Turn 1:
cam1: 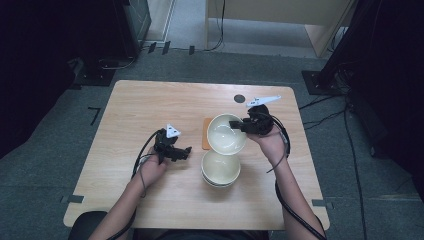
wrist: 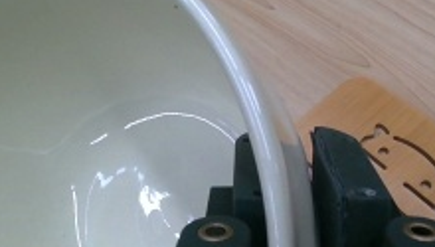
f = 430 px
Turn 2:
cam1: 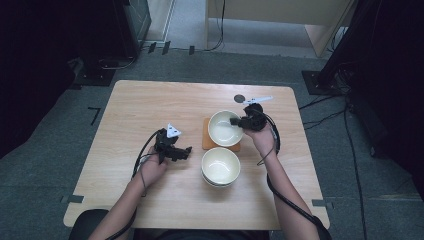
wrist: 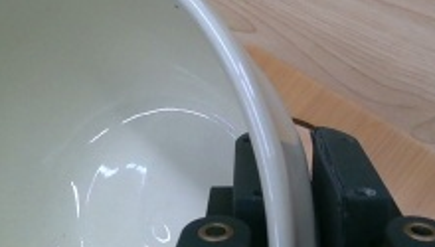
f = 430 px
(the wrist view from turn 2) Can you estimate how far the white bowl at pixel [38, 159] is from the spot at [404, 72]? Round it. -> Roughly 16 cm
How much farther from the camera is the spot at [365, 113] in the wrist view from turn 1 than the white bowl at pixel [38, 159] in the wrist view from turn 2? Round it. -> 8 cm
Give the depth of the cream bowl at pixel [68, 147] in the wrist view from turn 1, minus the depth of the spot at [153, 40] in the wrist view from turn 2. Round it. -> 3 cm
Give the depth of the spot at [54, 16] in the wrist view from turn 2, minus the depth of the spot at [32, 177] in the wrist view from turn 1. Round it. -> -3 cm
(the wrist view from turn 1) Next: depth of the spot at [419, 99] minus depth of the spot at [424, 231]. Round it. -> Roughly 19 cm
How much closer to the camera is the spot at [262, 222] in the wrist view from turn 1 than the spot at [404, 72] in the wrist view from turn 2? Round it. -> 11 cm
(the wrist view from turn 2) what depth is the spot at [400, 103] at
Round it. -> Roughly 18 cm
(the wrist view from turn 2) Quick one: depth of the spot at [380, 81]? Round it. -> Roughly 19 cm
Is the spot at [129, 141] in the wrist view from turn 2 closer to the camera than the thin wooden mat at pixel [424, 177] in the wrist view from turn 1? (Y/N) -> Y
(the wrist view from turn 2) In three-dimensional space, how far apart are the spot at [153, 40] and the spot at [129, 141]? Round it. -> Roughly 5 cm
